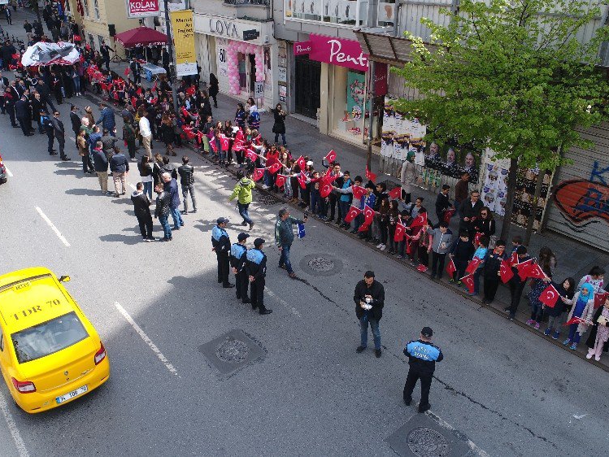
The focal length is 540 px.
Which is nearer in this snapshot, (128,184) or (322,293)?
(322,293)

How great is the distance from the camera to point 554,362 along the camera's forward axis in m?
10.2

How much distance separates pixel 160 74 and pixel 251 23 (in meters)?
6.35

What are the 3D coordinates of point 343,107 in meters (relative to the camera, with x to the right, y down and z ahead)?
(1.56, -4.87, 22.05)

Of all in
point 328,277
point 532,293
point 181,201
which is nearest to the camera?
point 532,293

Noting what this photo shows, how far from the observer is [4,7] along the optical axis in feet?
176

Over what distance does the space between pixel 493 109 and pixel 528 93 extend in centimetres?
82

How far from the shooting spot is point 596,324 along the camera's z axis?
391 inches

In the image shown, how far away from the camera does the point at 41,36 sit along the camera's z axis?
3521 centimetres

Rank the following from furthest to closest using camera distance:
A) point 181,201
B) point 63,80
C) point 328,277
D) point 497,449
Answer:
point 63,80, point 181,201, point 328,277, point 497,449

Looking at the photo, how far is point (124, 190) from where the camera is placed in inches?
676

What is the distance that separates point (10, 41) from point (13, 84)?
57.6ft

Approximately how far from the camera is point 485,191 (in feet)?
51.4

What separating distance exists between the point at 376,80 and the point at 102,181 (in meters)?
9.82

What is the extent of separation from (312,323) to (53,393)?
4.99 m

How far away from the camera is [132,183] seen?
18087 millimetres

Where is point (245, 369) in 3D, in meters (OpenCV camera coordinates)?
(-1.07, 2.56, 9.86)

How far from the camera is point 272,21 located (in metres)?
23.2

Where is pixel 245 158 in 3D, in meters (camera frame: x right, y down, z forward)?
(-2.06, -2.43, 18.76)

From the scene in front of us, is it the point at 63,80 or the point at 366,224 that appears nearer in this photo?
the point at 366,224

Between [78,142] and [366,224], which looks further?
[78,142]

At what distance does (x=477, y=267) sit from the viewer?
37.6 feet

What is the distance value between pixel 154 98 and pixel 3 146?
654cm
